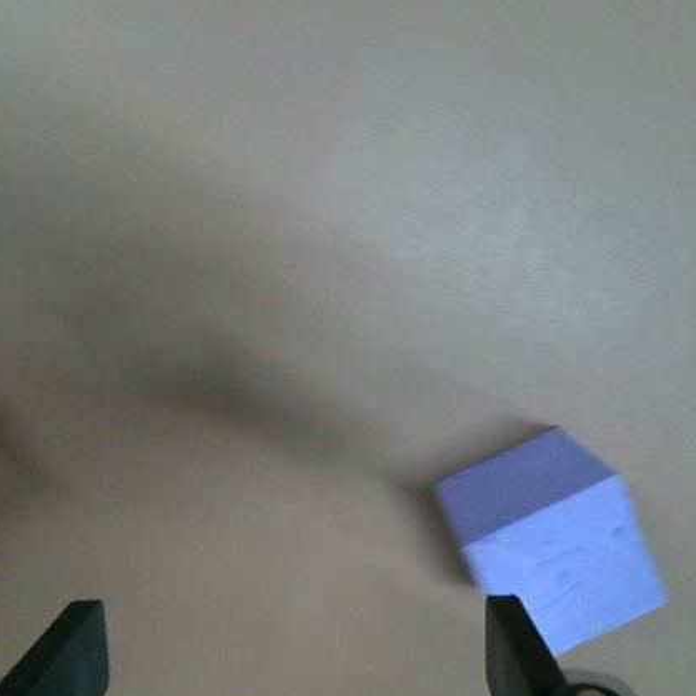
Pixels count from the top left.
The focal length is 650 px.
Input: Should a person facing the camera turn left to look at the purple block near <541, 517>?
Output: yes
Input: Someone sees this photo directly on a screen. Which half, right or left, should they look at to find the purple block near <541, 517>?
Output: right
